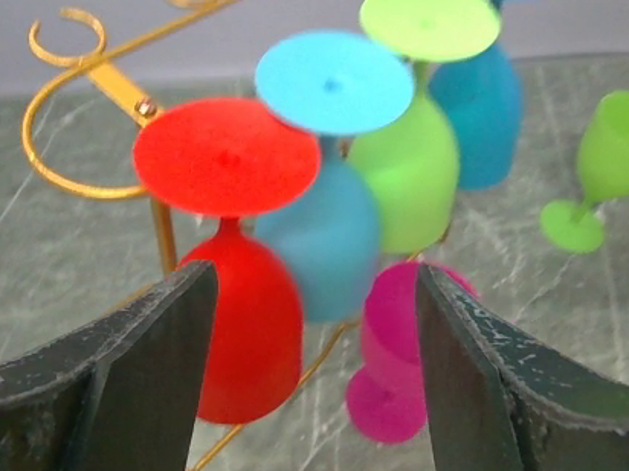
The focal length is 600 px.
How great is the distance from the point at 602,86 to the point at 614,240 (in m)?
0.284

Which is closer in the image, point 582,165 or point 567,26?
point 582,165

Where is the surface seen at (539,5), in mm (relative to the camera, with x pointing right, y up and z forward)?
(309, 316, 788)

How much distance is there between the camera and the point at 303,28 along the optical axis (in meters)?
0.755

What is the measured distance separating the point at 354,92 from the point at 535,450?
0.738ft

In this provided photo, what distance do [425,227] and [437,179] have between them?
0.040 meters

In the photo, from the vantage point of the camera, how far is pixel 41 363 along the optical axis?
88 mm

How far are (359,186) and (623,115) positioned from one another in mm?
376

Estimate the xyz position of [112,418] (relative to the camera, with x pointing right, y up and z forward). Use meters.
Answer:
(-0.030, -0.027, 0.092)

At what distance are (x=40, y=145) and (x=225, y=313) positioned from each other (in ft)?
1.645

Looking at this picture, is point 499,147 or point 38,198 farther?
point 38,198

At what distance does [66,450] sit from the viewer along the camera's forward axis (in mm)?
81

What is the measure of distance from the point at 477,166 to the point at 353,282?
0.146 m

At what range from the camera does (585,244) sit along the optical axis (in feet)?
2.145

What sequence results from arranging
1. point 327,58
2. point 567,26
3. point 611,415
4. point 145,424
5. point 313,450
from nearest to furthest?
1. point 611,415
2. point 145,424
3. point 327,58
4. point 313,450
5. point 567,26

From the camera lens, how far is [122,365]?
0.095m

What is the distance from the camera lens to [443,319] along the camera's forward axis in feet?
0.401

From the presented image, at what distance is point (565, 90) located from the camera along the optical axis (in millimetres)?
813

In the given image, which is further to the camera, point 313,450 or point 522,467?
point 313,450

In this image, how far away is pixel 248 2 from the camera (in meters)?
0.710

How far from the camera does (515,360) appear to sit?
91 mm

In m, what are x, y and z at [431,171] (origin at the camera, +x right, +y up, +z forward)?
(0.074, 0.041, 0.372)

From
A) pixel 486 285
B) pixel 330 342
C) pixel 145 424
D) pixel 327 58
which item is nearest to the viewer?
pixel 145 424
